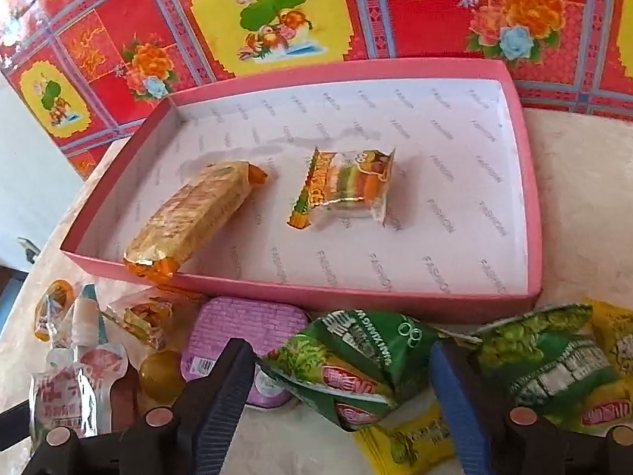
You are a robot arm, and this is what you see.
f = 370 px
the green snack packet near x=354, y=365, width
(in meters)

0.044

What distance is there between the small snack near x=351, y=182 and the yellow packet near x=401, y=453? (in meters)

0.124

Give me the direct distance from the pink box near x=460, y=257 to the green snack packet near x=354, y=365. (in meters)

0.086

